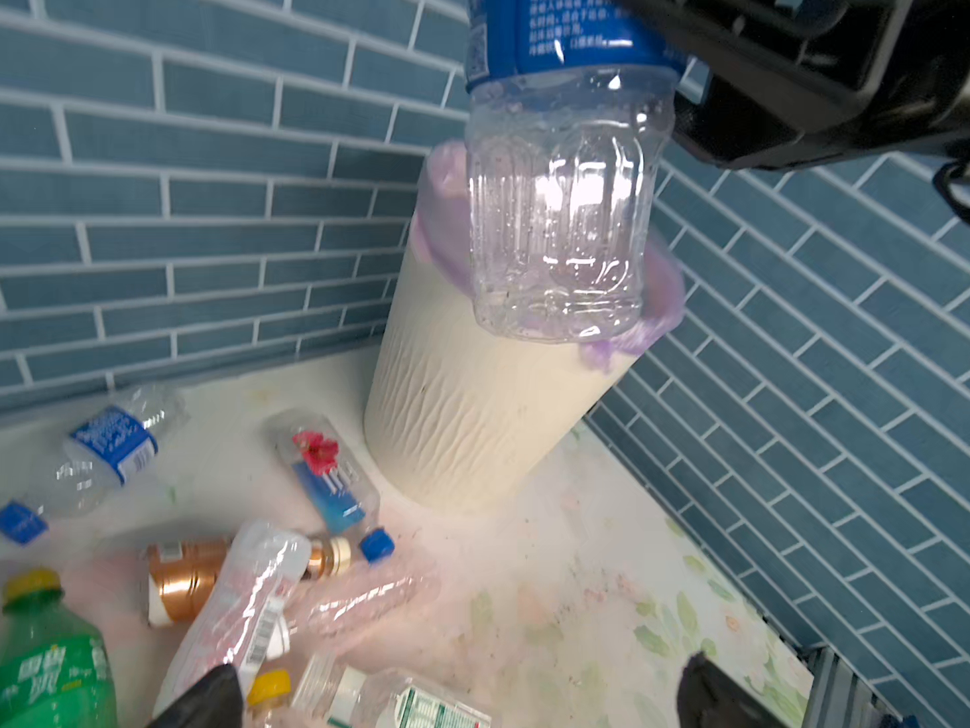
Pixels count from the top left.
(1) Answer with one object name: which is farther from the gripper's fingertips, the green Sprite bottle at column 48, row 685 or the white bottle at column 87, row 460?
Solution: white bottle
(2) To reach the blue cap at column 379, row 546, which is stationary, would the green Sprite bottle at column 48, row 685 move closer to the camera or farther from the camera?
Solution: farther
(3) Is the blue cap at column 379, row 546 to be moved right or left in the image to line up with the gripper, which stays still?
Solution: right
(4) Which way does the blue cap at column 379, row 546 have to go in the picture to reach the green Sprite bottle at column 48, row 685? Up or down?
Solution: down
